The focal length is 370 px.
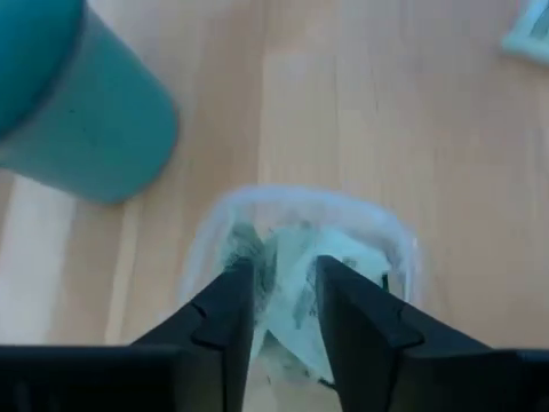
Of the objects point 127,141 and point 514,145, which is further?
point 127,141

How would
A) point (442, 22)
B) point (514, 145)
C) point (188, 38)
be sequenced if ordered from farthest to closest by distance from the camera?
point (188, 38) > point (442, 22) > point (514, 145)

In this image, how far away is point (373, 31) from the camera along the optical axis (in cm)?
21.5

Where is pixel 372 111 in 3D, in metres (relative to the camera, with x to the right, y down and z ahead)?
(0.051, -0.050, 0.200)

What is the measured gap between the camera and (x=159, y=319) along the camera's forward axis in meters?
0.205

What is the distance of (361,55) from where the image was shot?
0.213 meters

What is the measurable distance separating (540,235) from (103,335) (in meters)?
0.229

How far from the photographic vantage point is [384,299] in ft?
0.257

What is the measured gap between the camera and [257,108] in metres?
0.227

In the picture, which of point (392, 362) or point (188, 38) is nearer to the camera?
point (392, 362)

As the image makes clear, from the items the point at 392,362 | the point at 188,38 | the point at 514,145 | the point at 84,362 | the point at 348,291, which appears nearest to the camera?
the point at 84,362

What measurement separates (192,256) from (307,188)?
76 millimetres

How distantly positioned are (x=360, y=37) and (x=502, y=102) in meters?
0.084

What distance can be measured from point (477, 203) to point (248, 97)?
140 millimetres

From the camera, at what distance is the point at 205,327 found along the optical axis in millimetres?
63

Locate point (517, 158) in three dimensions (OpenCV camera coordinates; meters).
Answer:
(0.107, -0.021, 0.169)

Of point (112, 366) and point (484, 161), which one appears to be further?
point (484, 161)

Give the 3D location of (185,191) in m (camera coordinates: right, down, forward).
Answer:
(-0.055, -0.009, 0.226)

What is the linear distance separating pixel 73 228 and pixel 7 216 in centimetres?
7.6

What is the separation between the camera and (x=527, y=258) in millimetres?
156

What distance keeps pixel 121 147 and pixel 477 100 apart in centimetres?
18.5

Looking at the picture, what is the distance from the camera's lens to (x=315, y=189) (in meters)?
0.198

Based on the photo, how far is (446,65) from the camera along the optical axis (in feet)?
0.634
